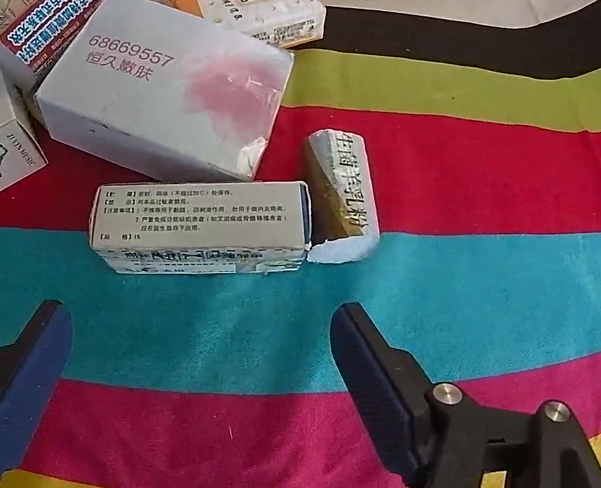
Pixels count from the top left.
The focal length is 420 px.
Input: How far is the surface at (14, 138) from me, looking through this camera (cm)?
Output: 14.1 cm.
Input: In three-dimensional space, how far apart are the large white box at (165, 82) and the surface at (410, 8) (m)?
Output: 0.179 m.
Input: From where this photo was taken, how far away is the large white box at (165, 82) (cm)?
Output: 14.3 cm.
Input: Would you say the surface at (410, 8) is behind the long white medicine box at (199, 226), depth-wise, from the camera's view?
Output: Yes.
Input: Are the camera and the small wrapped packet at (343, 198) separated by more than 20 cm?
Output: No.
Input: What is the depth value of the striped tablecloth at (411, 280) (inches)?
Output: 6.9 in.
